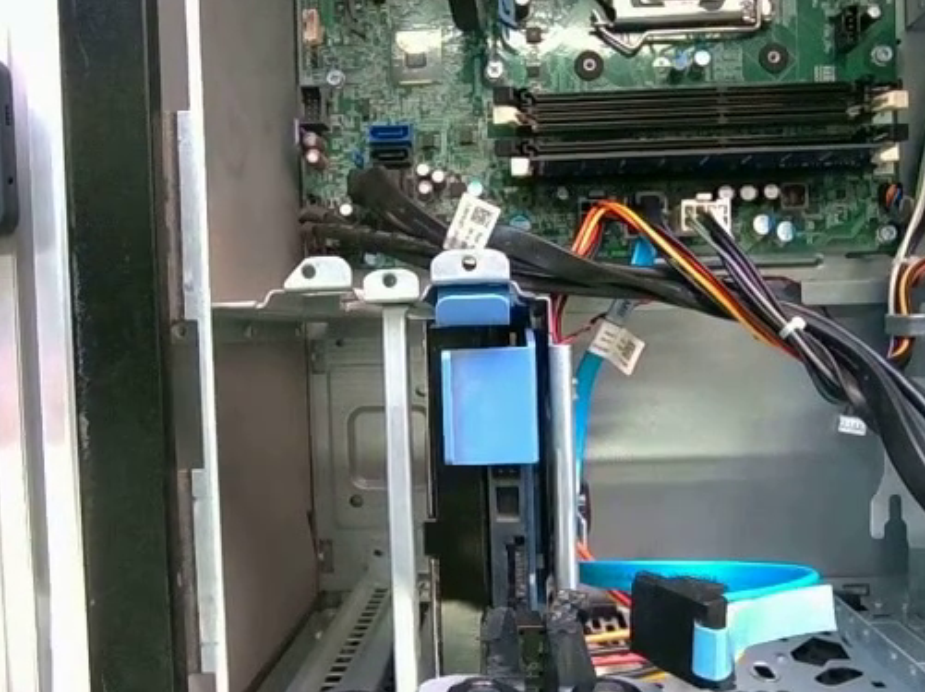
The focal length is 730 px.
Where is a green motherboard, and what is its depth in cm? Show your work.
Location: (386, 59)
Opposite edges: (300, 80), (898, 80)
Apparent size = 898 − 300 = 598 px
Actual size ≈ 24.4 cm
Distance = focal length × actual size / apparent size = 730 × 24.4 / 598 = 29.8 cm
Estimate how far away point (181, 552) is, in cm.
15.3
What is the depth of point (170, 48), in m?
0.151
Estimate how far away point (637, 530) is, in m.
0.320
